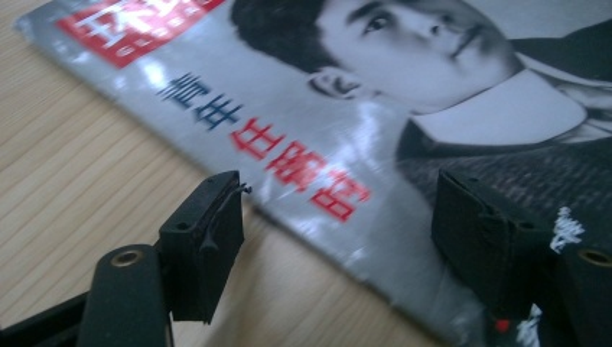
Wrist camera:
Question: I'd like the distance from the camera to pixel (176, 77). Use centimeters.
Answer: 13.7 centimeters.

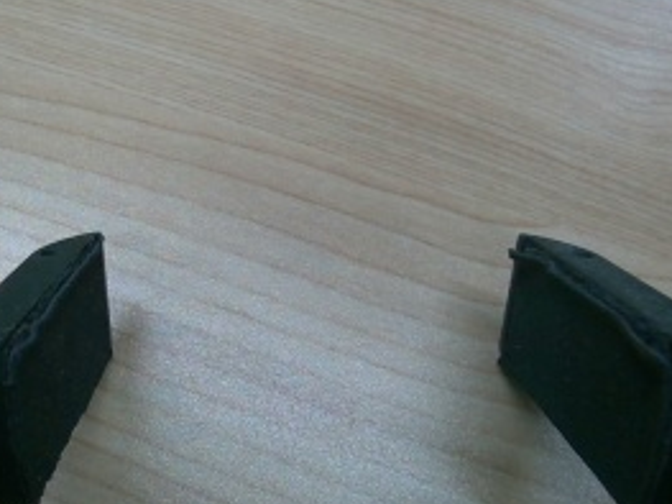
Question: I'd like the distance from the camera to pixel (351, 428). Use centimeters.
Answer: 10.1 centimeters.

